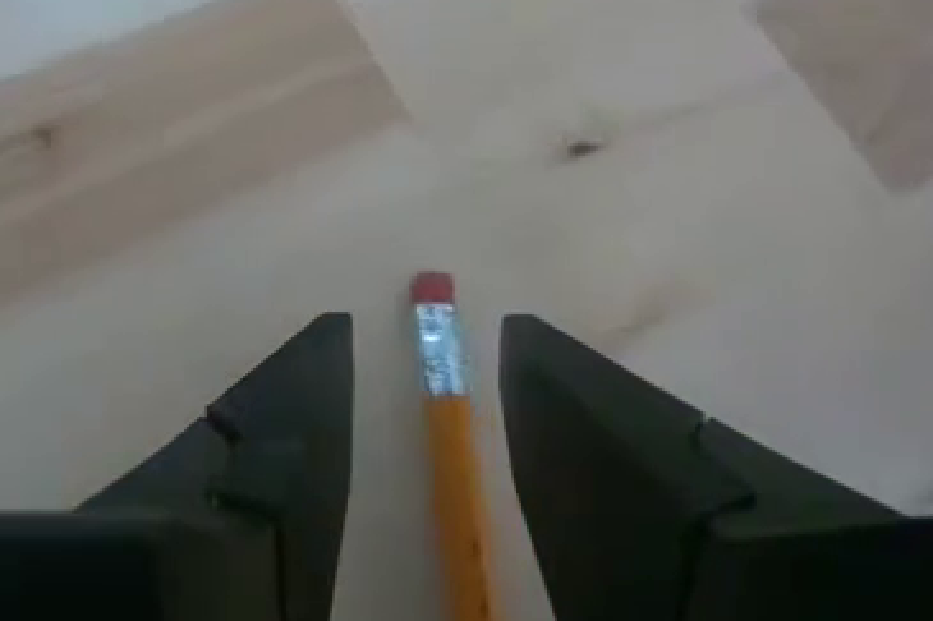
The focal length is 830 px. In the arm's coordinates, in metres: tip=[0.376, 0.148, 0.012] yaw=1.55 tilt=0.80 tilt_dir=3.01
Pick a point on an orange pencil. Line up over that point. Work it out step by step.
Orange pencil: at (458, 491)
Spot straight below the gripper: (401, 383)
Gap right in the image ≈ 0.008 m
Gap up in the image ≈ -0.016 m
Image right, in the arm's axes = (cos(yaw), sin(yaw)) = (cos(1.55), sin(1.55)) = (0.021, 1.000)
Image up, in the arm's axes = (-sin(yaw), cos(yaw)) = (-1.000, 0.021)
Move = gap right × image right + gap up × image up = 0.008 × (0.021, 1.000) + (-0.016) × (-1.000, 0.021) = (0.016, 0.008) m
Goal = tip + move = (0.376, 0.148) + (0.016, 0.008) = (0.392, 0.156) m
Distance to move = √(0.016² + 0.008²) = 0.018 m
Lined up before the move (within 0.02 m)? 0.018 < 0.02, so yes
